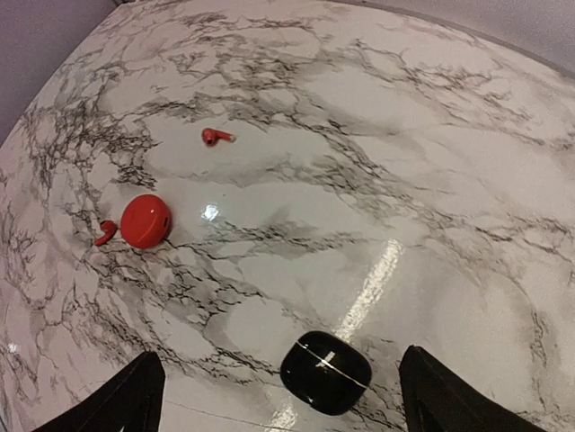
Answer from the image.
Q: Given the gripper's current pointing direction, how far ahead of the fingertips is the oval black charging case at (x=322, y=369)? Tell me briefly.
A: 0.047m forward.
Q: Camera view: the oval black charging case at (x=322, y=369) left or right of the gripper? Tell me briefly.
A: My answer: right.
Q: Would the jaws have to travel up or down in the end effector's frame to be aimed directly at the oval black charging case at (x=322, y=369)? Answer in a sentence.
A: The gripper should go down.
